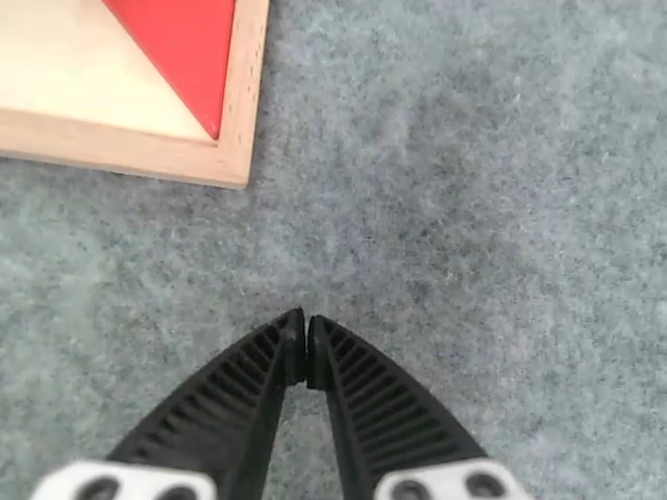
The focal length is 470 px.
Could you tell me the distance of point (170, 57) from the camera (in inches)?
5.07

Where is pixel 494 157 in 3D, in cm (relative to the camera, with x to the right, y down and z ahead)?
(5.2, -3.2, 16.2)

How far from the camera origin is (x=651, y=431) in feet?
0.56

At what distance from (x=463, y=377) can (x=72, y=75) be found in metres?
0.14

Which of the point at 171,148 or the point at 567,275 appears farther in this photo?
the point at 567,275

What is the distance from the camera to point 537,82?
169mm

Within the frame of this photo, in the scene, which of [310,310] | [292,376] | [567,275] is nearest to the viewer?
[292,376]

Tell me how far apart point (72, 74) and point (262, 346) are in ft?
0.29

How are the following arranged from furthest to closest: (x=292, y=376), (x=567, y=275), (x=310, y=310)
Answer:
(x=567, y=275) → (x=310, y=310) → (x=292, y=376)

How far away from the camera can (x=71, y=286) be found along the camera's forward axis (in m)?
0.12

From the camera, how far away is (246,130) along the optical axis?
13.5cm

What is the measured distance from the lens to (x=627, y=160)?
177mm

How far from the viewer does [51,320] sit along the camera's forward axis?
0.404ft

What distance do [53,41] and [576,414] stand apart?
0.20 metres

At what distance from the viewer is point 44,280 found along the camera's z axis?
0.404 ft

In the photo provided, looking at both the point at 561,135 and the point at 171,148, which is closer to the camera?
the point at 171,148

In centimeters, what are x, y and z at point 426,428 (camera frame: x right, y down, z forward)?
(1.5, 3.3, 8.8)

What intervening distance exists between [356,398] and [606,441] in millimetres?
119

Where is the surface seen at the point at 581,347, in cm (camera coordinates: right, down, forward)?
(8.3, 3.4, 16.6)

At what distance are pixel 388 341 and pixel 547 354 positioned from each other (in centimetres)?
5.8

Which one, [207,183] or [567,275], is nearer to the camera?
[207,183]

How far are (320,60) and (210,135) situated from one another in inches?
1.74

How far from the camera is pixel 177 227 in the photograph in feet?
0.44
